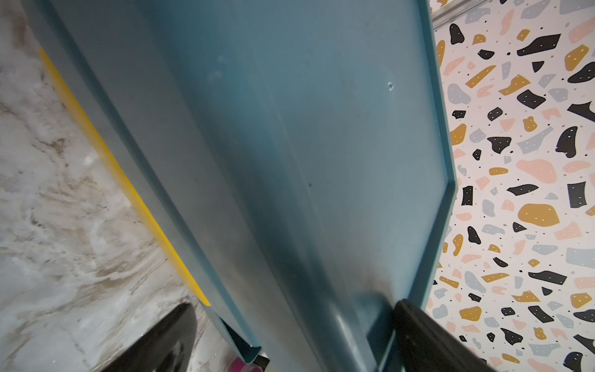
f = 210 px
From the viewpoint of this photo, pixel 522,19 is 44.4 centimetres away.
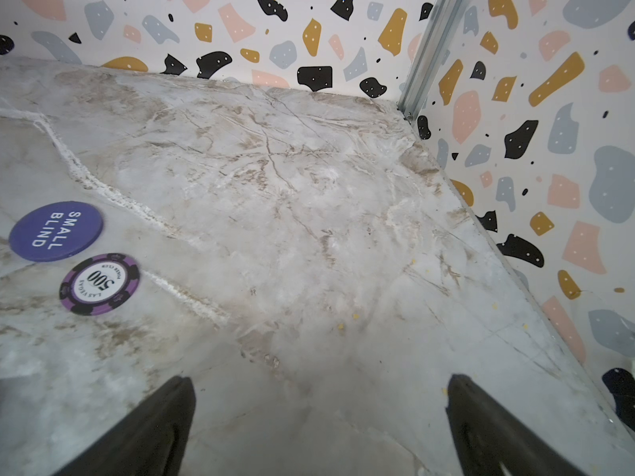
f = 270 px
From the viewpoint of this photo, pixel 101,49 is 34.7 centimetres away.
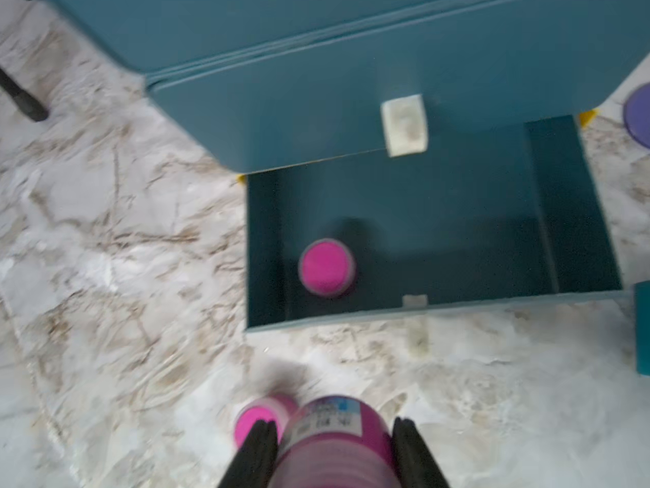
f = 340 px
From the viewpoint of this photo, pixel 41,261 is 31.0 centimetres away.
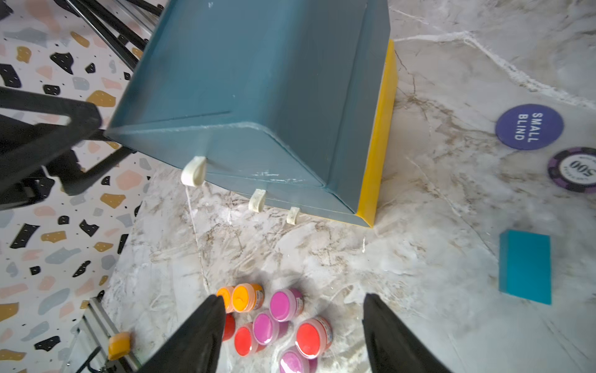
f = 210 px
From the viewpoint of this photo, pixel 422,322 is 21.5 centimetres away.
